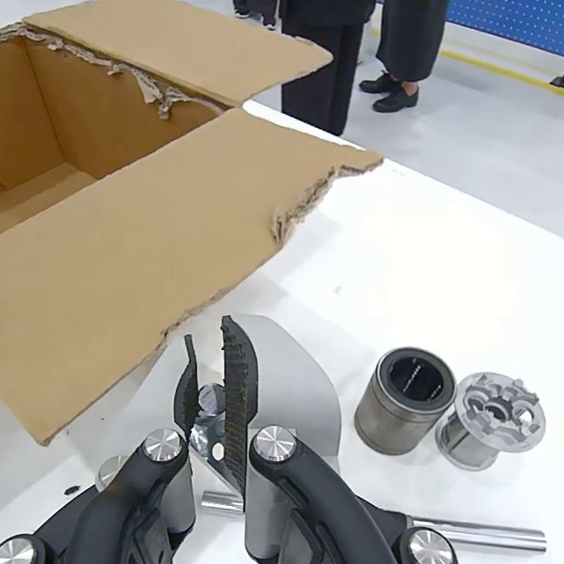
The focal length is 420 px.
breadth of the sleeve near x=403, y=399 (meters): 0.05
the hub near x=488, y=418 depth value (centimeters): 26
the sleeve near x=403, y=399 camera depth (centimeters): 26
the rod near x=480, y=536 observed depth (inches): 10
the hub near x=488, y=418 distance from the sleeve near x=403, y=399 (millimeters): 59
